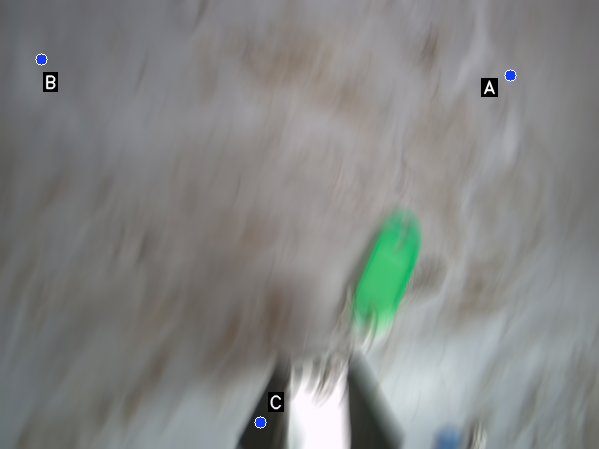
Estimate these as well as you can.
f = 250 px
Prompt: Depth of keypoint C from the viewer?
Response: Around 2.6 inches.

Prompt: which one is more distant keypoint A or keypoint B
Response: Keypoint A.

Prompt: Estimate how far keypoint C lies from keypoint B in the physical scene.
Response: About 5.9 inches.

